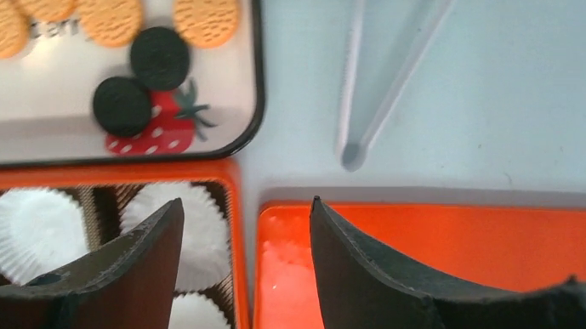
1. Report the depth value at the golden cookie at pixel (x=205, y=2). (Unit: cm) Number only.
25.6
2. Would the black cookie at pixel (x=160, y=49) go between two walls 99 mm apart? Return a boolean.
True
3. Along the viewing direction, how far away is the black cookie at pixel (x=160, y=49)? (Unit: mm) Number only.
264
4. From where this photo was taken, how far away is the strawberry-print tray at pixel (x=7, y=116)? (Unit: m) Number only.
0.291
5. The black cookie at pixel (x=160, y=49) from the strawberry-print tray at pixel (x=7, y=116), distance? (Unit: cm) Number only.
14.0
